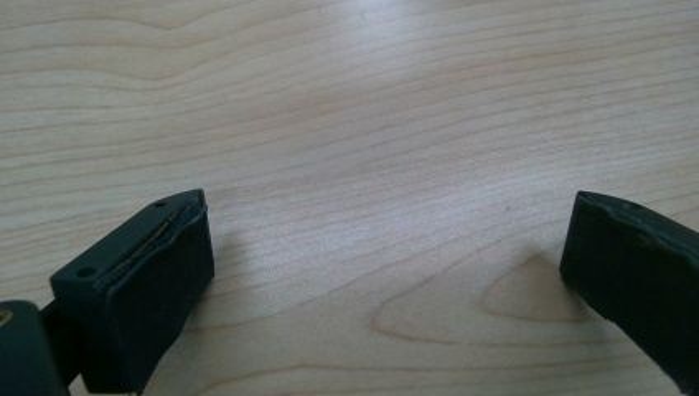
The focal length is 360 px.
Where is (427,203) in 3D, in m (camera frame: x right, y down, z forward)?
(0.023, 0.002, 0.104)

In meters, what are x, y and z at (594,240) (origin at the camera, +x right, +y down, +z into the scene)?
(0.051, 0.009, 0.074)

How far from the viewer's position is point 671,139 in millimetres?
112

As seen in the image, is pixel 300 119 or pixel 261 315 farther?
pixel 300 119

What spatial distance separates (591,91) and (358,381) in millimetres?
118

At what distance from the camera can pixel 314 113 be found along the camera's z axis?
0.117 m

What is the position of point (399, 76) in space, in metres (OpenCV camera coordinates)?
(0.017, -0.042, 0.124)

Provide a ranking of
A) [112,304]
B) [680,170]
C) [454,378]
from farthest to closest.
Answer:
[680,170]
[454,378]
[112,304]

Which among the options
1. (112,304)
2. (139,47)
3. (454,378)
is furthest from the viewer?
(139,47)

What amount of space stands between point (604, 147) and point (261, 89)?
11.2 cm

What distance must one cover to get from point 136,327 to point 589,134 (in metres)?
0.131

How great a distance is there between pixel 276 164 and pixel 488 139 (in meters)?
0.067

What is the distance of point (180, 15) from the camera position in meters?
0.137

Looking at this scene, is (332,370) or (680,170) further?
(680,170)

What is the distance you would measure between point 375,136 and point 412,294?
0.050 m

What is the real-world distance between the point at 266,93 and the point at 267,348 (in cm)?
8.0

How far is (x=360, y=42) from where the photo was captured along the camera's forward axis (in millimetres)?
130

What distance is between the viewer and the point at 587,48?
0.420ft

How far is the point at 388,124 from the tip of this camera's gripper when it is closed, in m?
0.026

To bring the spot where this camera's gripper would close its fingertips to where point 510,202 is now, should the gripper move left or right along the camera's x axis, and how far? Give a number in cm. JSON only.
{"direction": "right", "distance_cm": 3.7}

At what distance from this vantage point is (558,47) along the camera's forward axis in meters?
0.128

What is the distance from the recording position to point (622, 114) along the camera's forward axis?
116mm

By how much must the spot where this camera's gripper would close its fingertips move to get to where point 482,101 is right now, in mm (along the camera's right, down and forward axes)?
(34, -34, 7)

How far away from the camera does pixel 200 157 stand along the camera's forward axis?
11.1 cm

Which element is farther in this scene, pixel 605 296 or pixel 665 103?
pixel 665 103

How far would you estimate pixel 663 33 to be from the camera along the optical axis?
5.13 inches

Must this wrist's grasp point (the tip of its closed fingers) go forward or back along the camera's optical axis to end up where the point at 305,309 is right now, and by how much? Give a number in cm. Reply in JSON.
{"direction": "back", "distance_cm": 2.0}
